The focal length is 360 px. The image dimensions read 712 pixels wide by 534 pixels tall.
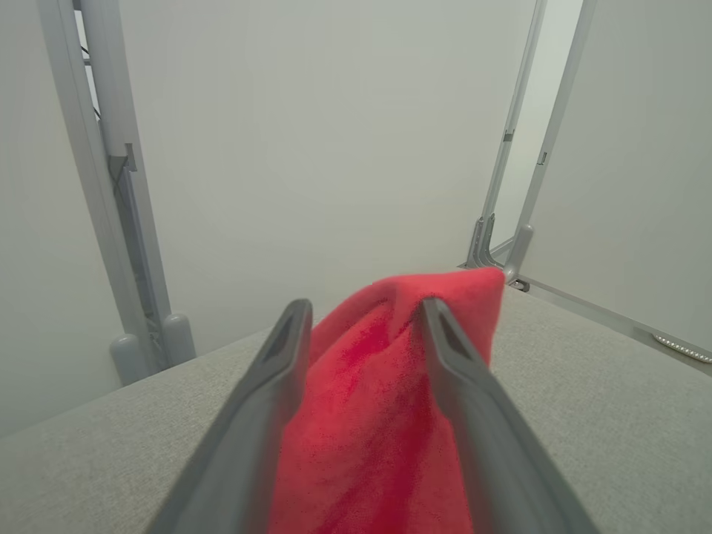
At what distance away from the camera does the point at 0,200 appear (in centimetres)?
37.8

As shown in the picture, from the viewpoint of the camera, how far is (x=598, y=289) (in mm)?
926

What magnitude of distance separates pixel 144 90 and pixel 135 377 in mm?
394

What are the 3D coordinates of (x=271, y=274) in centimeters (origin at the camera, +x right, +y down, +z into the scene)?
(-15.5, 1.3, 67.3)

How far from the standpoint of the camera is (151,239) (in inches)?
20.03

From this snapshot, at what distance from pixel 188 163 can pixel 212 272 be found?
17.4cm

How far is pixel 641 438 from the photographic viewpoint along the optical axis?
0.881 ft

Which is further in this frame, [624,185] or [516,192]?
[516,192]

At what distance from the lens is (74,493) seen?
8.09 inches

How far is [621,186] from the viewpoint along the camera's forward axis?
835mm

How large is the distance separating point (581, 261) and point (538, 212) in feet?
0.574

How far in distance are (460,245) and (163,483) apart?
1.023 meters

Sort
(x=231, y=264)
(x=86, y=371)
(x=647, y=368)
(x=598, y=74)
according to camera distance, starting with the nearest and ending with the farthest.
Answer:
(x=647, y=368) → (x=86, y=371) → (x=231, y=264) → (x=598, y=74)

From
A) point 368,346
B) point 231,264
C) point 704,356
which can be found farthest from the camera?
point 704,356

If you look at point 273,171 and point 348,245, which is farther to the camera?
point 348,245

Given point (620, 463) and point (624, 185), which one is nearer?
point (620, 463)

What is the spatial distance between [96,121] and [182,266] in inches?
8.48

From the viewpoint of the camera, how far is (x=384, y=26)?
0.622 meters

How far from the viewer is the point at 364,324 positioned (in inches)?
4.49

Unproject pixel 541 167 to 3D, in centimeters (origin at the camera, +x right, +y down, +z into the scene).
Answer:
(50.0, -26.8, 96.5)

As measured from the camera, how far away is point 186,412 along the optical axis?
268mm

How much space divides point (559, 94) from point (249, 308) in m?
0.893

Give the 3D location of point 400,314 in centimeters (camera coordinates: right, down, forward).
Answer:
(1.3, 1.4, 10.6)
